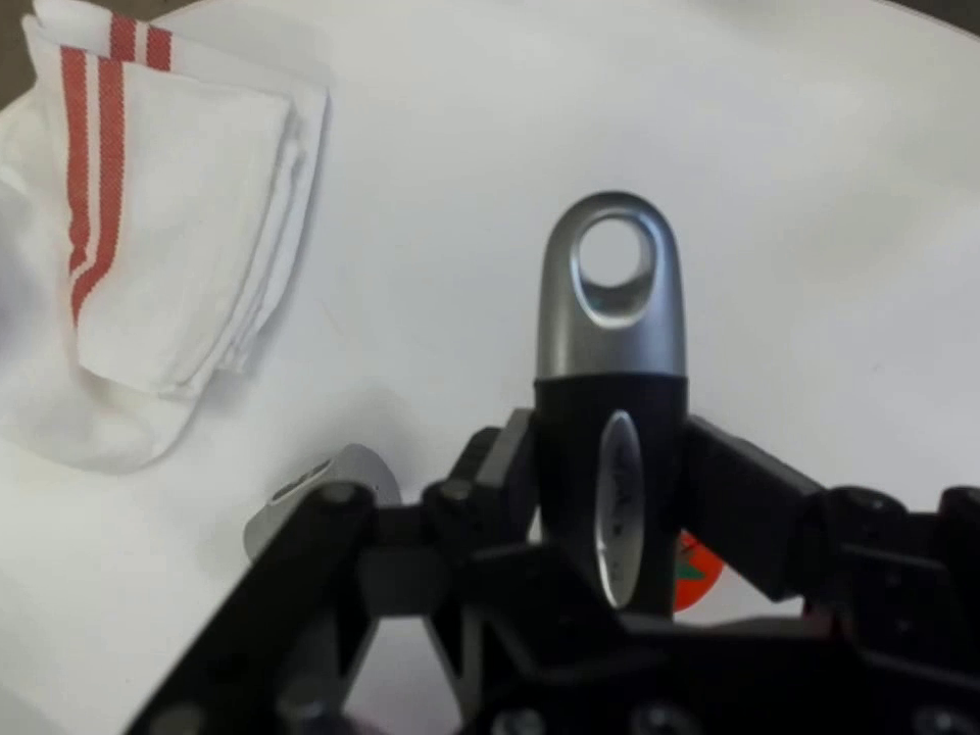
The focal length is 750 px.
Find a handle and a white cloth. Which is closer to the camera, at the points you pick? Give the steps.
Handle: pixel (611, 340), depth ≈ 15.1 cm
White cloth: pixel (104, 292), depth ≈ 35.2 cm
Depths: 15.1 < 35.2
Answer: handle
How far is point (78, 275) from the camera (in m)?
0.362
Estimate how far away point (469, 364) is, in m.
0.359
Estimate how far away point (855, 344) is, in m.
0.329
